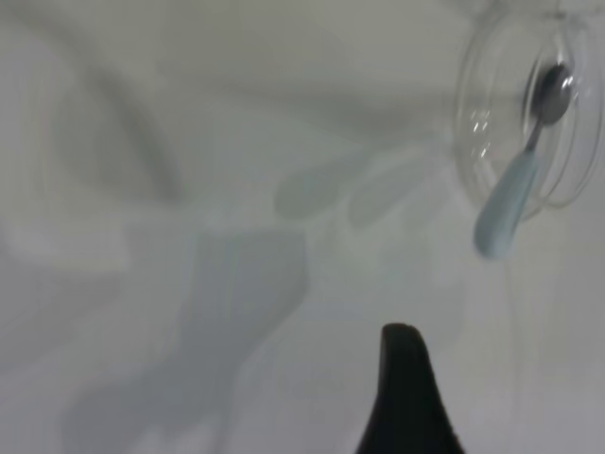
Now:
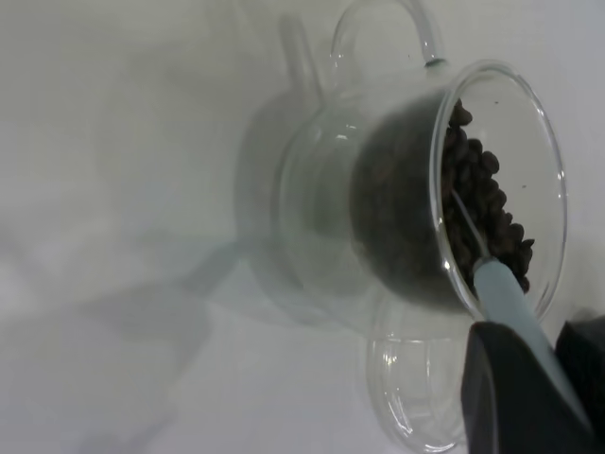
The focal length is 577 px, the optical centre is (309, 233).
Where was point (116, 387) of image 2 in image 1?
[223, 41]
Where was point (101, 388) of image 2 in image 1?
[208, 37]
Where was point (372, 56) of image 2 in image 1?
out of view
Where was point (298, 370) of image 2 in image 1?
[400, 83]
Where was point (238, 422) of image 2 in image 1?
[340, 121]
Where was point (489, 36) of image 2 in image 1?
out of view
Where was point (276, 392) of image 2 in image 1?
[378, 101]
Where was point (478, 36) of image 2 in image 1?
out of view
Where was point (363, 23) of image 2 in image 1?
out of view
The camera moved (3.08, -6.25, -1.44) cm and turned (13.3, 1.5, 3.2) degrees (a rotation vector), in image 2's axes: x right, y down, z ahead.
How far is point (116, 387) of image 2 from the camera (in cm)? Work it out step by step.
Match in image 1: (223, 41)
Lens distortion: small
Without the rotation = (223, 41) rotated by (-13.3, -1.5, -3.2) degrees = (205, 186)
Shift in y = 186 - 387 = -201 px
Pixels from centre = 186 - 233 = -47 px
Depth = (focal length * move down - pixels from centre * move ahead) / shift = (577 * (-6.25) - (-47) * (-1.44)) / (-201) = (-3606.25 - 67.68) / (-201) = -3673.93 / (-201) = 18.3 cm
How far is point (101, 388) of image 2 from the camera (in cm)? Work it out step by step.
Match in image 1: (208, 37)
Lens distortion: small
Without the rotation = (208, 37) rotated by (-13.3, -1.5, -3.2) degrees = (191, 183)
Shift in y = 183 - 388 = -205 px
Pixels from centre = 183 - 233 = -50 px
Depth = (focal length * move down - pixels from centre * move ahead) / shift = (577 * (-6.25) - (-50) * (-1.44)) / (-205) = (-3606.25 - 72) / (-205) = -3678.25 / (-205) = 17.9 cm
